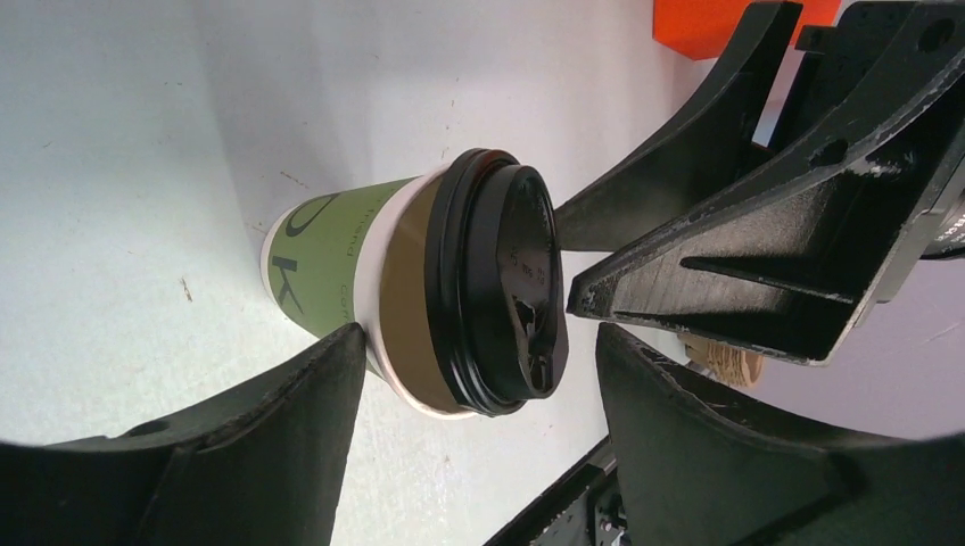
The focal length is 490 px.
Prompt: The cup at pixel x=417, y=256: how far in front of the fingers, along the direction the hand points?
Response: about 0.8 cm

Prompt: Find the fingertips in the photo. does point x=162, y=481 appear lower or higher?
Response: lower

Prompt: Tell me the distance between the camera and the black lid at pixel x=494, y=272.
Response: about 12.6 cm

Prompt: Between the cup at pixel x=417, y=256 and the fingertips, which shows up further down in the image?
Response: the fingertips

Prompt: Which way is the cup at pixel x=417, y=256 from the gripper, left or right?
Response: left

